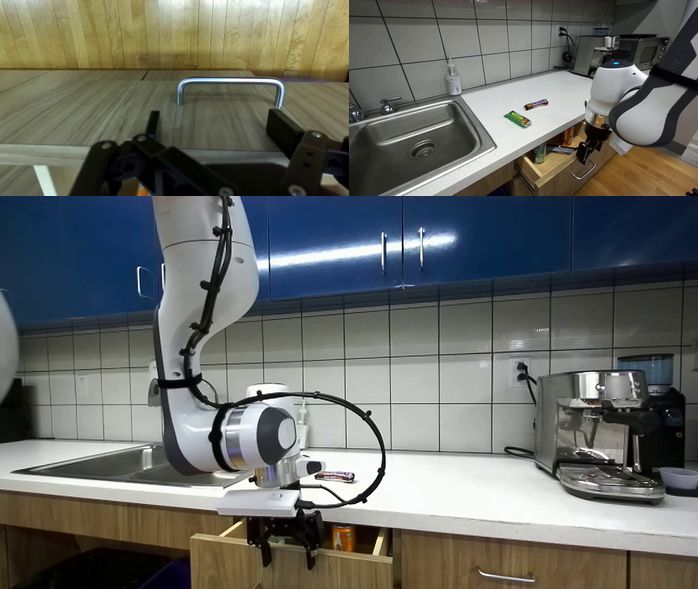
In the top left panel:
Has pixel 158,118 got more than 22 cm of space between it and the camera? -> nope
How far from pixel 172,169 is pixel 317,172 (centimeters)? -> They're about 6 cm apart.
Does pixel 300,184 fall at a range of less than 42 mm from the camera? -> nope
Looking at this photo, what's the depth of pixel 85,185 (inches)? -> Maybe 3 in.
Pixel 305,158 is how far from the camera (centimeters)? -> Around 9 cm.
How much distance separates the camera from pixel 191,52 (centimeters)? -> 93 cm.
